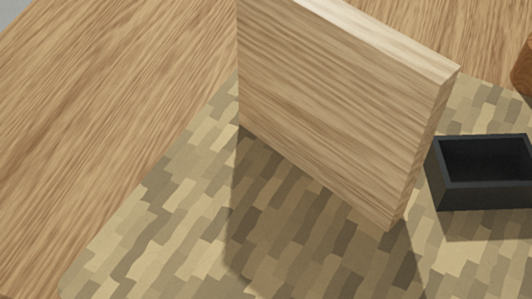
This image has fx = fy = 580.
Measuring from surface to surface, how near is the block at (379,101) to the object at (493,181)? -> Approx. 1.2 in
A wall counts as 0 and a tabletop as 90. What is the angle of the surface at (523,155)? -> Approx. 0 deg
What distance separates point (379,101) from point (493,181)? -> Approx. 7.3 in
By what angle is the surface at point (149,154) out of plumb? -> Approx. 90 deg
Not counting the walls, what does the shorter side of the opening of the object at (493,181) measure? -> Approx. 1.9 in
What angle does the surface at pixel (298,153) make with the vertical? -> Approx. 0 deg
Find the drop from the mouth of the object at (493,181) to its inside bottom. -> Approx. 1.2 in
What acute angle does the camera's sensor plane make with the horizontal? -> Approx. 39 deg
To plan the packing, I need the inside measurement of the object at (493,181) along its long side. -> Approx. 3.0 in
